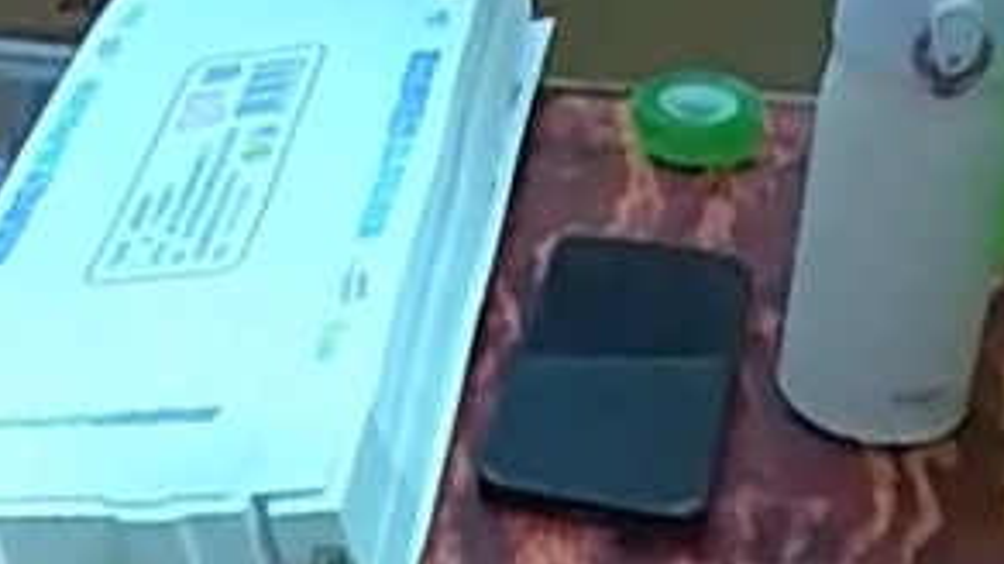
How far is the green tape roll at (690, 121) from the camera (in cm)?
94.2
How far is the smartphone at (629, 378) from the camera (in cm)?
77.0
